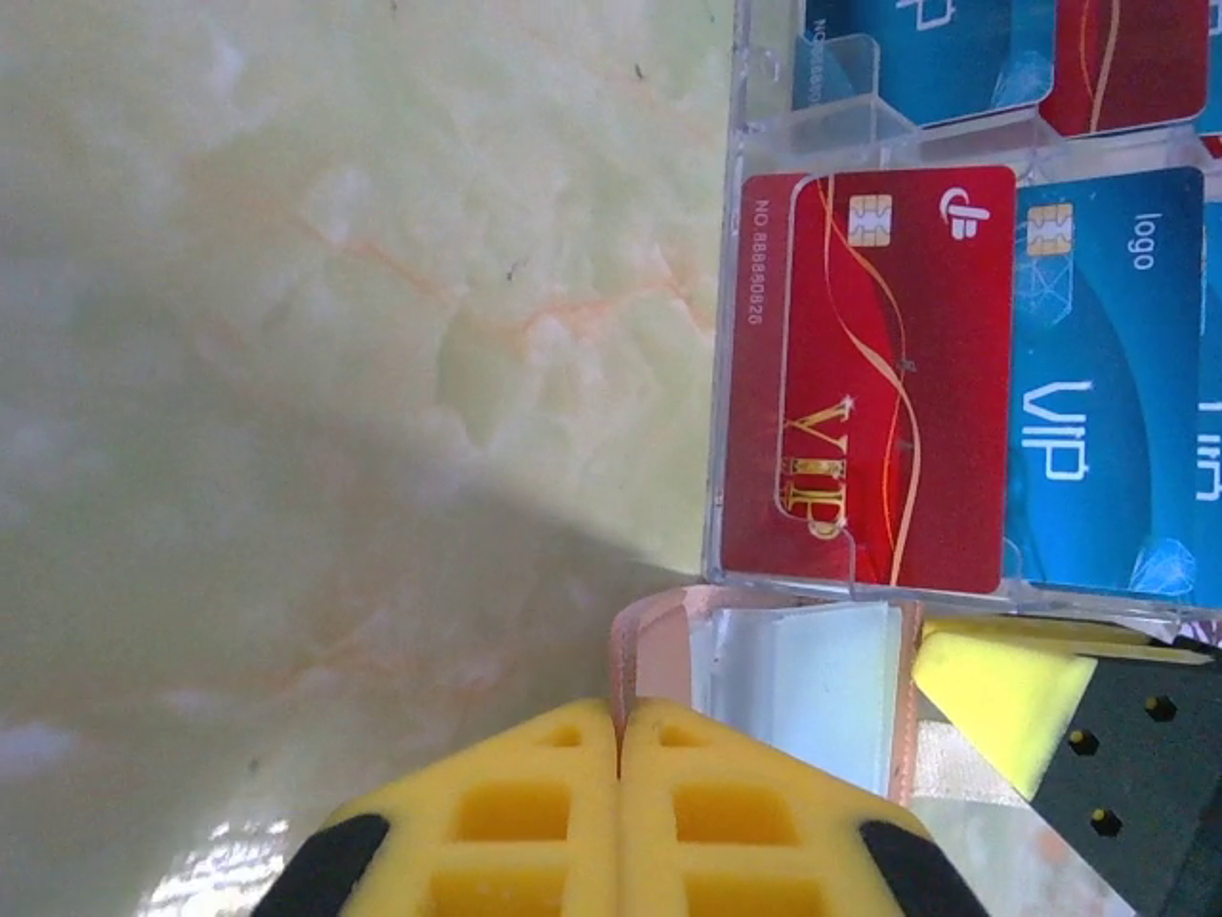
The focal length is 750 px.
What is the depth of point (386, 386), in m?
0.108
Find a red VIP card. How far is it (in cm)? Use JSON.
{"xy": [1131, 67], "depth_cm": 14.8}
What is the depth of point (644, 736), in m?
0.079
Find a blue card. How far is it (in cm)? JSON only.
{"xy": [1104, 381], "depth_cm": 14.8}
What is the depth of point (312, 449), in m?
0.101
